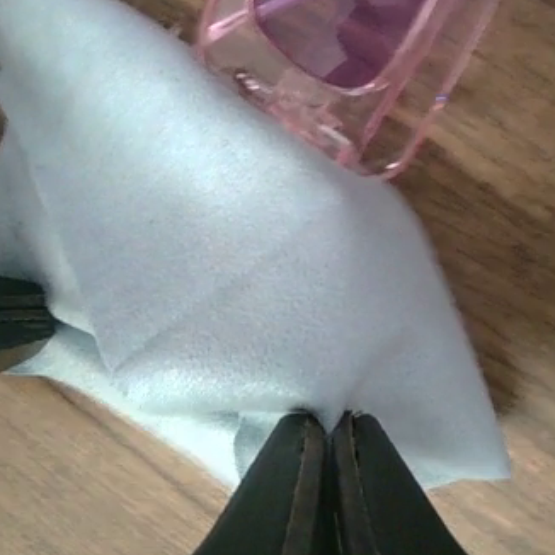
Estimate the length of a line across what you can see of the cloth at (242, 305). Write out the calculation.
Actual size ≈ 12.1 cm
Edge pixels: (2, 139), (491, 477)
Apparent size = sqrt((491 - 2)^2 + (477 - 139)^2) = 594 px
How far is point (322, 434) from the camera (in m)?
0.089
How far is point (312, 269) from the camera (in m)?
0.114
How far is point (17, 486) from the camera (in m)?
0.164
